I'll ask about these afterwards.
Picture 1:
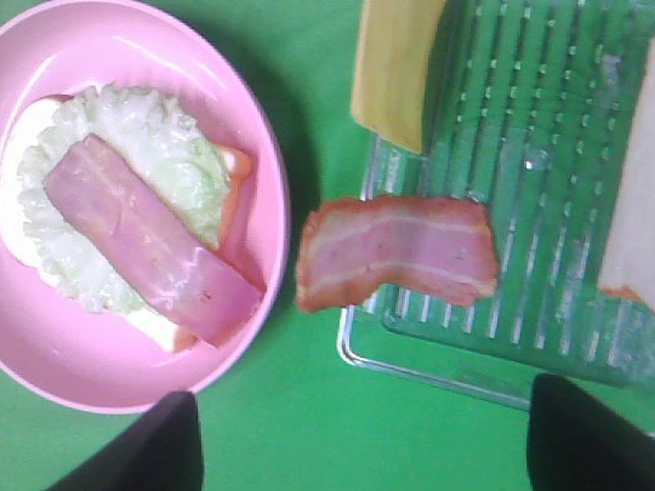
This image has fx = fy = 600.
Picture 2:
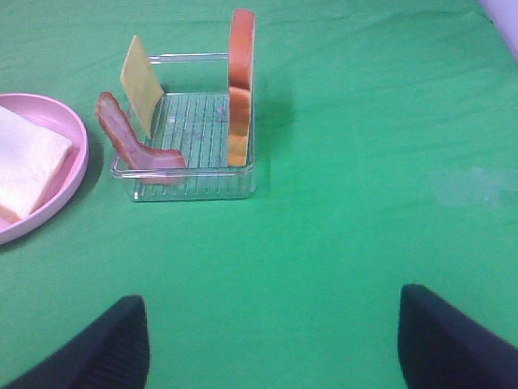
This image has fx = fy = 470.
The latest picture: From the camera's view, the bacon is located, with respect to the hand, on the left.
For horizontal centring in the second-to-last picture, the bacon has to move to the left.
